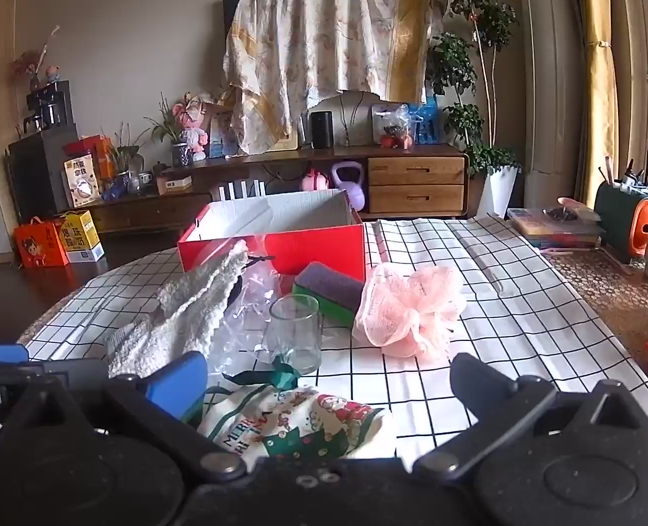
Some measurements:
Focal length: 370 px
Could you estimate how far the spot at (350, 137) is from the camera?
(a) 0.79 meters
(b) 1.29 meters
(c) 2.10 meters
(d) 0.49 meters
(c)
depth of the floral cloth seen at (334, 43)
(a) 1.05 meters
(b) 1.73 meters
(b)
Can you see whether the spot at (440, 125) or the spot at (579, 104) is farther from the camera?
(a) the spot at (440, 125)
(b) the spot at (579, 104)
(a)
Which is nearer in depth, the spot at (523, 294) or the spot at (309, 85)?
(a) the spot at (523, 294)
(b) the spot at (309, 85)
(a)
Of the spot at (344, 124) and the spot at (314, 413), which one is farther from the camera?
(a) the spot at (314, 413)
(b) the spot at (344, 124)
(b)
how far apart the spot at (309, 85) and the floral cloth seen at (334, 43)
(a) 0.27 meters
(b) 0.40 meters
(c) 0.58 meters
(a)
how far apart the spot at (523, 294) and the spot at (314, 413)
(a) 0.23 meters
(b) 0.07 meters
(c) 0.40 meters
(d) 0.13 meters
(c)
